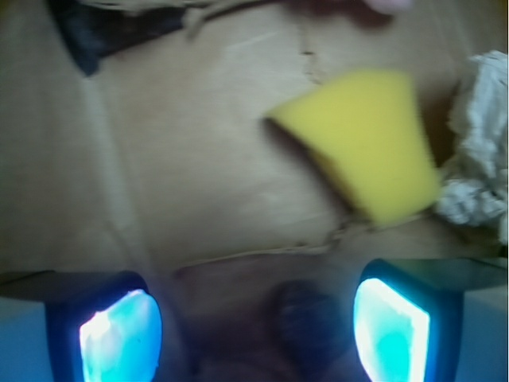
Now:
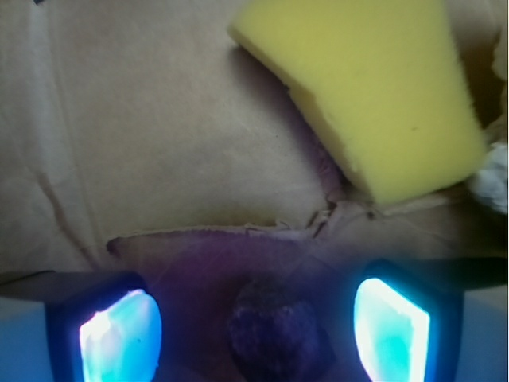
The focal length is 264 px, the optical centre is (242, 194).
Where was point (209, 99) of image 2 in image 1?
[247, 156]
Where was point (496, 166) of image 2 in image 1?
[449, 195]
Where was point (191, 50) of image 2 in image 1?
[231, 122]
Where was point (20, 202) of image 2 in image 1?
[94, 248]
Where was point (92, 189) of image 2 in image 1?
[154, 231]
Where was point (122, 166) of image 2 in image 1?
[180, 211]
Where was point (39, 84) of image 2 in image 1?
[101, 149]
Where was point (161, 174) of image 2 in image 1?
[213, 214]
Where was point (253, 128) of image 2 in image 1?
[281, 176]
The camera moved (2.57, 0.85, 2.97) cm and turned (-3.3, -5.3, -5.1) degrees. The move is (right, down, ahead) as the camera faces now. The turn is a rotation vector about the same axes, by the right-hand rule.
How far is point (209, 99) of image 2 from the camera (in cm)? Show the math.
Match in image 1: (247, 156)
Lens distortion: small
Without the rotation = (247, 156) rotated by (3.3, 5.3, 5.1) degrees = (276, 142)
Shift in x = 276 − 209 = 67 px
Pixels from centre = 276 − 242 = 34 px
Depth = (focal length × move right − pixels from centre × move ahead) ÷ shift = (264 × 2.57 − 34 × 2.97) ÷ 67 = (678.48 − 100.98) ÷ 67 = 577.5 ÷ 67 = 8.6 cm
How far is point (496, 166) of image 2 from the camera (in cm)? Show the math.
Match in image 1: (449, 195)
Lens distortion: too large to triangulate
Depth ≈ 5.1 cm
